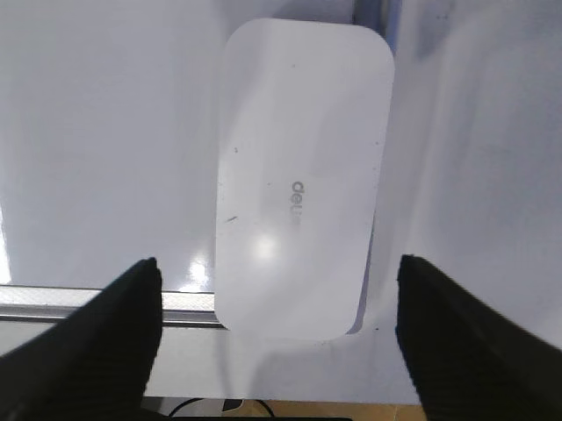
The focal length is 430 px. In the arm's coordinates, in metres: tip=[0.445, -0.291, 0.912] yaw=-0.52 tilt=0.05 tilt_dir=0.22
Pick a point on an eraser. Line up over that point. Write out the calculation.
Eraser: pixel (303, 175)
Where the gripper would land: (271, 210)
Error right in the image: about 0.013 m
Error up in the image: about 0.014 m
Image right, in the arm's axes = (cos(yaw), sin(yaw)) = (cos(-0.52), sin(-0.52)) = (0.868, -0.497)
Image up, in the arm's axes = (-sin(yaw), cos(yaw)) = (0.497, 0.868)
Move = error right * image right + error up * image up = 0.013 * (0.868, -0.497) + 0.014 * (0.497, 0.868) = (0.018, 0.006) m
Target = tip + move = (0.445, -0.291) + (0.018, 0.006) = (0.463, -0.285) m
Length of the move = sqrt(0.018^2 + 0.006^2) = 0.019 m
Lined up to begin with (within 0.02 m)? 0.019 < 0.02, so yes
